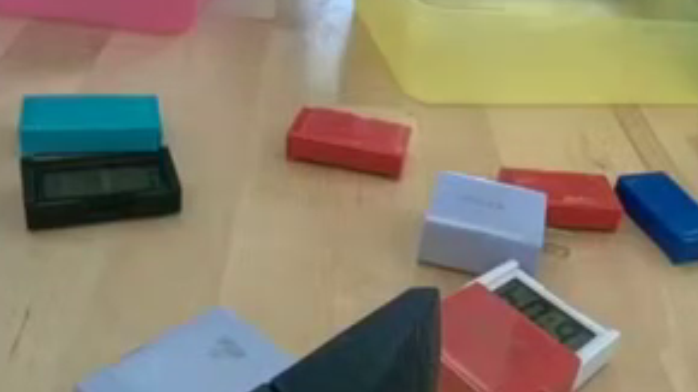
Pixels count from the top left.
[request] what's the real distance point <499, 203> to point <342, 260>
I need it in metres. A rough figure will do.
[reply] Approximately 0.08 m
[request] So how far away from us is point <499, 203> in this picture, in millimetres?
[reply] Approximately 369 mm
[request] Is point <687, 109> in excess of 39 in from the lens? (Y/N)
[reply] N
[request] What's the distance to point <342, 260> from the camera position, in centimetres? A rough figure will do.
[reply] Approximately 37 cm
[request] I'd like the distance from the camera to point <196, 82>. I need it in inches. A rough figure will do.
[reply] Approximately 19 in
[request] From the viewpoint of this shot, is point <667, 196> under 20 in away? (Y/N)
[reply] Y
